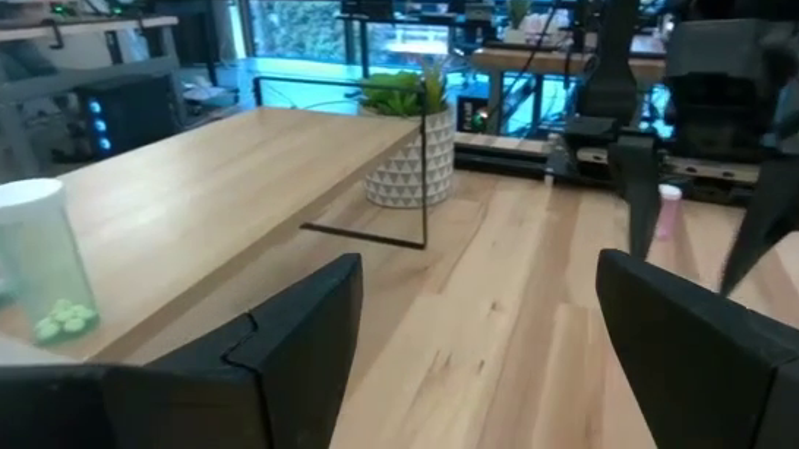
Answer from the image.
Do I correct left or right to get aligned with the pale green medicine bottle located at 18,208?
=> left
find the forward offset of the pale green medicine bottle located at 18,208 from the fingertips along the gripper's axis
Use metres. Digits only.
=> 0.056
